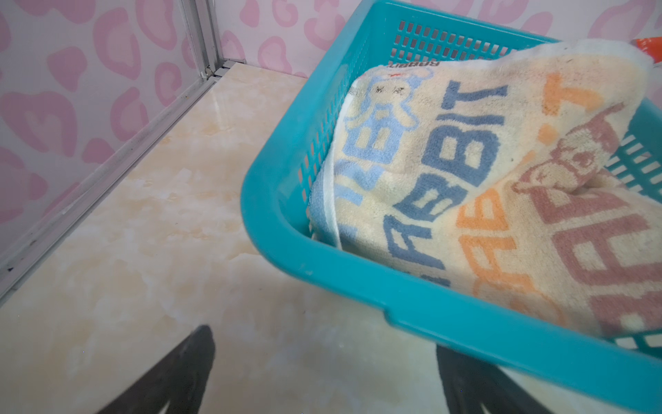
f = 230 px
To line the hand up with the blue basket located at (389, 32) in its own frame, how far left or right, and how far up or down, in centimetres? It's 9.4 centimetres to the right and 14.4 centimetres up in the gripper's frame.
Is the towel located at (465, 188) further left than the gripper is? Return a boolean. false
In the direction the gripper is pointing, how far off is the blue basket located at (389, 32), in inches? The blue basket located at (389, 32): 12.3 inches.
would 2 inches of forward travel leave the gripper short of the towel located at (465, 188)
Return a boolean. true
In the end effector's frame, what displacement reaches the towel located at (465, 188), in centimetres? The fingertips will meet the towel located at (465, 188) after a gripper-frame move of 10.5 centimetres to the right, 2.3 centimetres up and 9.3 centimetres forward.
